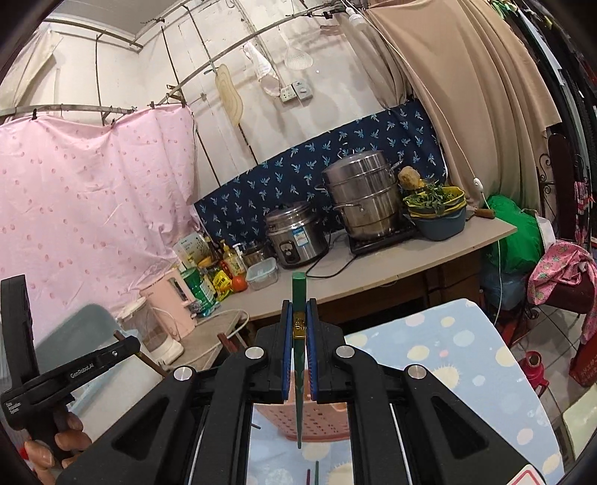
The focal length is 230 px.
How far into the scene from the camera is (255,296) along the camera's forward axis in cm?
95.3

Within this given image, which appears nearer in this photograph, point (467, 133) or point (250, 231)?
point (467, 133)

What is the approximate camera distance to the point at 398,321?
521mm

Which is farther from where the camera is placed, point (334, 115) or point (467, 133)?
point (334, 115)

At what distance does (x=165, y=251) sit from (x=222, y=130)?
804 millimetres

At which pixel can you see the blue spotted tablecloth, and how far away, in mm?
(440, 358), 355 mm

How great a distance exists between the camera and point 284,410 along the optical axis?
27.6 cm

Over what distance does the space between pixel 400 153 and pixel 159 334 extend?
4.429 ft

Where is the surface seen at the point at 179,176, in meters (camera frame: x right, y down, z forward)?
(-0.703, -0.435, 1.171)

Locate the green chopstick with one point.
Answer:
(299, 295)

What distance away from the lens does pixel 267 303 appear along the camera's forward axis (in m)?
0.846

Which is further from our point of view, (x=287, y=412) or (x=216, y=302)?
(x=216, y=302)

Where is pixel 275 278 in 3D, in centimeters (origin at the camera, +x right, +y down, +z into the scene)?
(-10.9, 11.9, 100.2)

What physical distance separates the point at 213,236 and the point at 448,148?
142.2 centimetres

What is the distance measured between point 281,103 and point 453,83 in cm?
95.4

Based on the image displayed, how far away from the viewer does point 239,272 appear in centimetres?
121.2

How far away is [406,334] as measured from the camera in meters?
0.465

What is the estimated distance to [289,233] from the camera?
0.993 meters

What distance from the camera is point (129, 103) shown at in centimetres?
96.9
